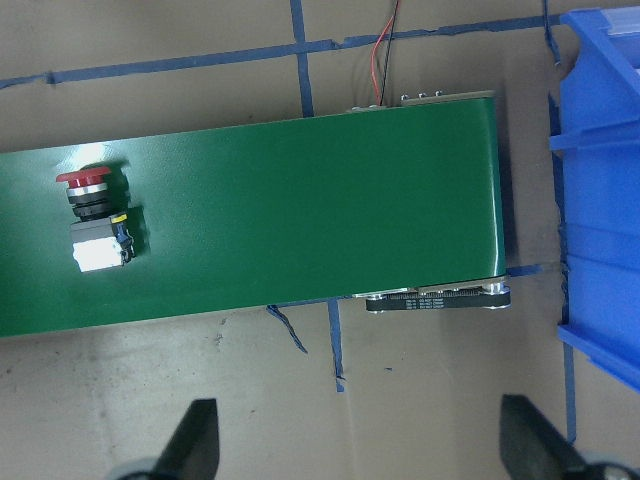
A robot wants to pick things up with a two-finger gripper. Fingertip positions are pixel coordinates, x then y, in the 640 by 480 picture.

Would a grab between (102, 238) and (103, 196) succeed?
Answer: No

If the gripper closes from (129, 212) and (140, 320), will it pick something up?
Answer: No

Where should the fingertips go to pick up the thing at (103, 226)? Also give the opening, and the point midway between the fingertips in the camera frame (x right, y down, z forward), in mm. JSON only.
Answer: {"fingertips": [[86, 163], [112, 272]], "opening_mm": 90, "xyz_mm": [-179, -17, 374]}

